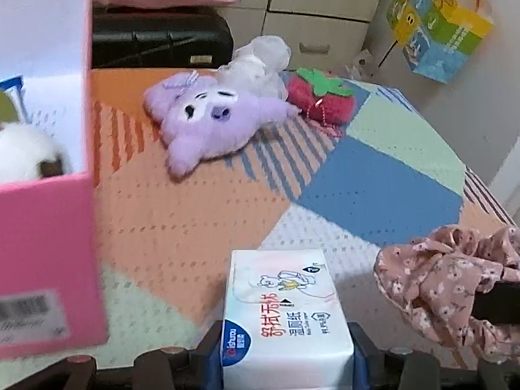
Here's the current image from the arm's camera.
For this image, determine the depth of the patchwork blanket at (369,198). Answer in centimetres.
33.0 centimetres
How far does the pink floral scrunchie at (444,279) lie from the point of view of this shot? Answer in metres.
0.176 metres
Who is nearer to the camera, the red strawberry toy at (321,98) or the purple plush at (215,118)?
the purple plush
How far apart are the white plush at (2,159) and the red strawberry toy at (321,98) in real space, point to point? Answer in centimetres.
27.2 centimetres
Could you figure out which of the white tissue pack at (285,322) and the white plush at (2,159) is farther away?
the white plush
